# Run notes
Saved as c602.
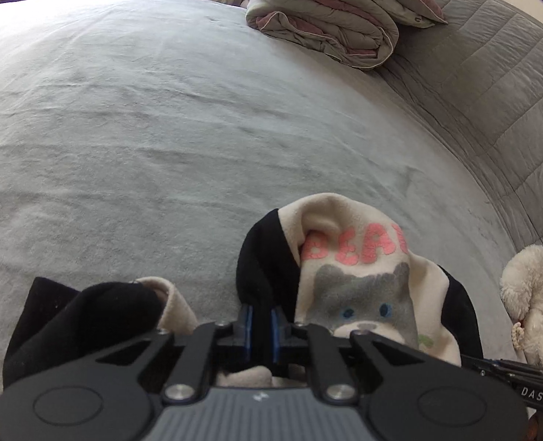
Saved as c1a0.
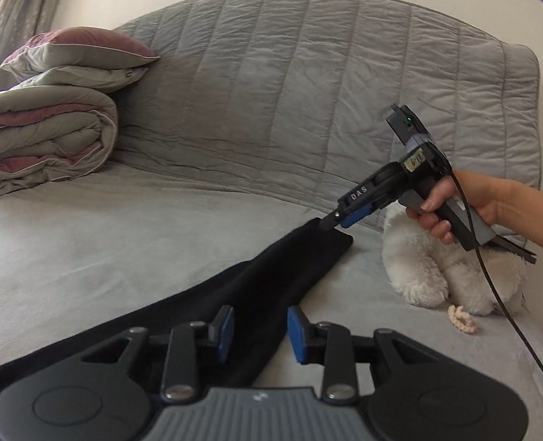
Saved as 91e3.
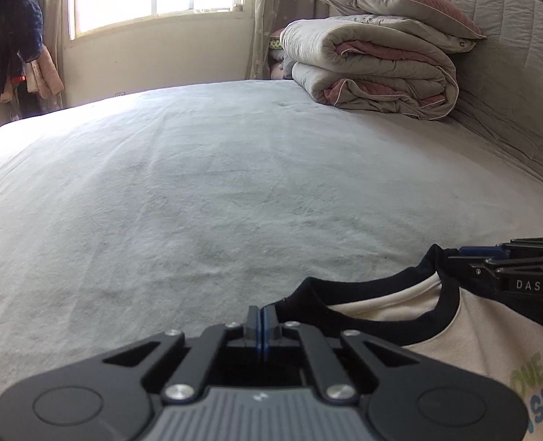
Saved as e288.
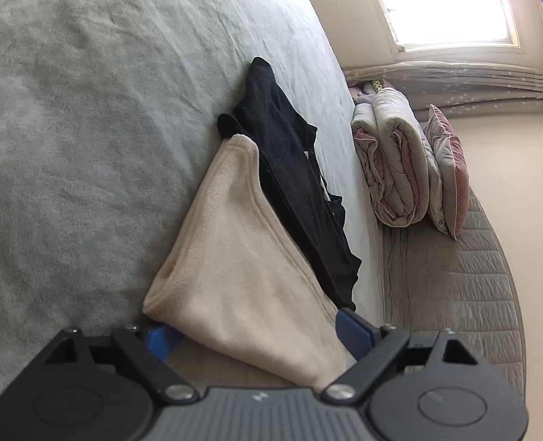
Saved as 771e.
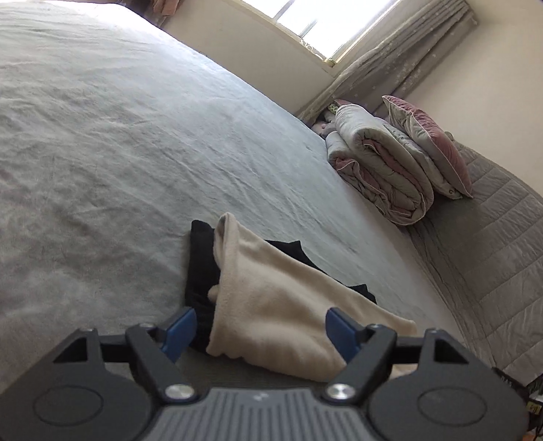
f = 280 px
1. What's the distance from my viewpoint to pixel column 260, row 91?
2258 mm
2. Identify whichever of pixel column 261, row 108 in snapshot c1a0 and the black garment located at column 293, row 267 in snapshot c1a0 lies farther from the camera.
Pixel column 261, row 108 in snapshot c1a0
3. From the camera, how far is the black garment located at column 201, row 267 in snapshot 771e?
222 mm
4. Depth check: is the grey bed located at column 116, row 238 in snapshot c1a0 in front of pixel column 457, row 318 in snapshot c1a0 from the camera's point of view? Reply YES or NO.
NO
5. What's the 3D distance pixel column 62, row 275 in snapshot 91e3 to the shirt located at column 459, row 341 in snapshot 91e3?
326 mm
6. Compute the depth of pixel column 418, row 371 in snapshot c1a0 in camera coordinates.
59 mm
